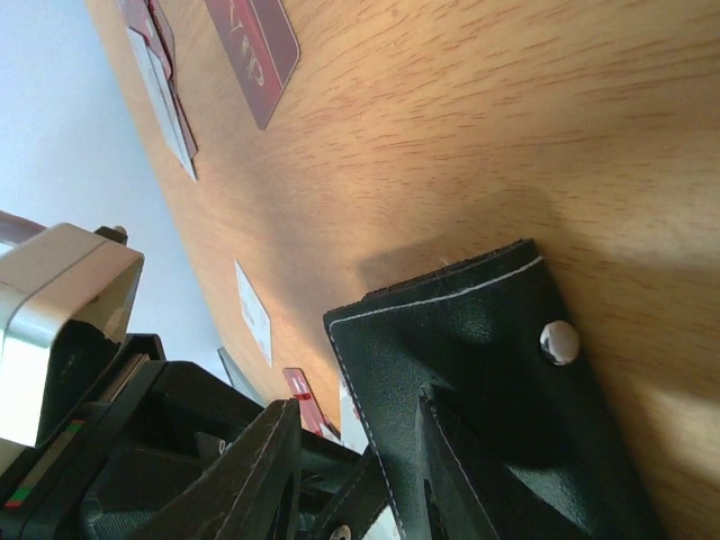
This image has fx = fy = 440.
Compute the depth of the point at (227,280) in camera coordinates. (in m) Answer in JSON.
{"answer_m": 0.371}
I need the actual distance from the point at (227,280) to the point at (658,395), not the on-screen one. (in m) Answer in JSON.
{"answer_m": 0.343}
What's the z-distance of the point at (658,395) from the camera (m)? Answer in JSON.
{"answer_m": 0.063}
Range to the point at (261,330) (m)? Answer in JSON.
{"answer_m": 0.322}
Please verify whether the lens is less than 0.3 m from the point at (257,405). Answer in JSON.
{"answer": true}
Estimate the camera's range to the point at (114,474). (in m) Answer in JSON.
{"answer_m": 0.122}
Estimate how far the point at (261,330) lies from the point at (352,227) in the physical scene. (in m) Answer in JSON.
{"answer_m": 0.212}
